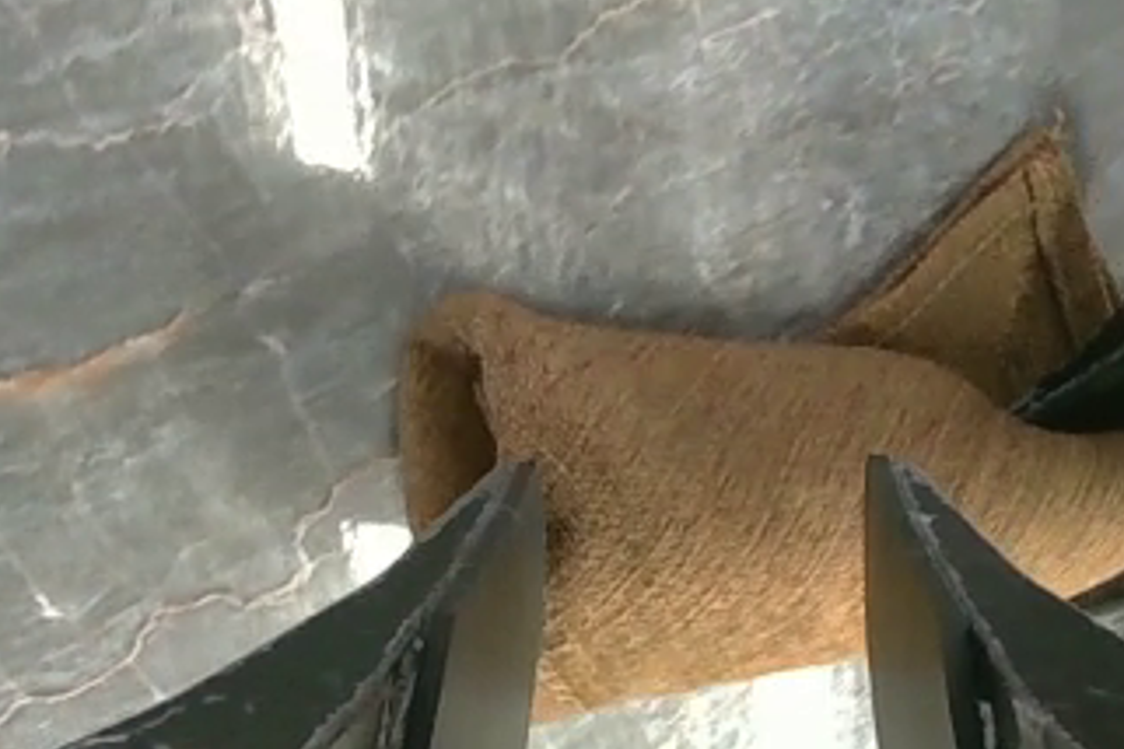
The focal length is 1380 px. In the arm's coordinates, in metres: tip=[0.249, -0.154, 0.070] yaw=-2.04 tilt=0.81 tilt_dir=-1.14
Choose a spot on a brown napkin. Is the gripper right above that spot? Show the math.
Brown napkin: pixel (702, 460)
Where the gripper would land: (523, 390)
Gap right in the picture ≈ 0.019 m
Gap up in the picture ≈ -0.009 m
Picture right, in the arm's axes = (cos(yaw), sin(yaw)) = (cos(-2.04), sin(-2.04)) = (-0.452, -0.892)
Picture up, in the arm's axes = (-sin(yaw), cos(yaw)) = (0.892, -0.452)
Move = gap right × picture right + gap up × picture up = 0.019 × (-0.452, -0.892) + (-0.009) × (0.892, -0.452) = (-0.017, -0.013) m
New position = tip + move = (0.249, -0.154) + (-0.017, -0.013) = (0.232, -0.167) m
Distance to move = √((-0.017)² + (-0.013)²) = 0.021 m
Lined up (within 0.02 m)? 0.021 ≥ 0.02, so no
